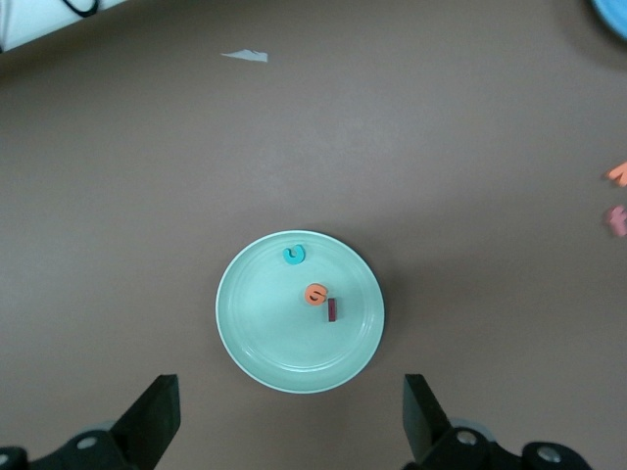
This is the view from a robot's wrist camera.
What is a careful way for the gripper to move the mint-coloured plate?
Grip it gently by the rim and keep it level so nothing slides off.
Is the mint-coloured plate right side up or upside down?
Right side up
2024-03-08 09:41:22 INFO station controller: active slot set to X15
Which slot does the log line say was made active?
The active slot was set to X15.
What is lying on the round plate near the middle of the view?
A small blue piece, a small orange piece and a little dark red bar are on the plate.
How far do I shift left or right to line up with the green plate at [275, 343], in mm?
40 to the left
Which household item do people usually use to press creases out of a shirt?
An iron
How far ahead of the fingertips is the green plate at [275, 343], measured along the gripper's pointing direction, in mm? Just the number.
295
